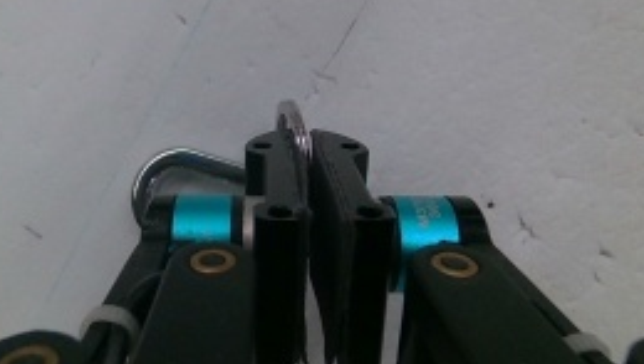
The range from the camera to the surface at [216, 295] is 6.2cm.
The surface at [459, 23] is at a depth of 13.0cm.
From the viewpoint of this photo, the surface at [271, 70] is 12.9cm away.
The direct distance between the surface at [568, 167] and the surface at [271, 70] works out to 7.0cm.
From the lens, the surface at [568, 167] is about 12.7cm away.
The photo places the surface at [293, 320] at a depth of 7.6cm.
The surface at [3, 110] lies at roughly 13.0cm from the camera.
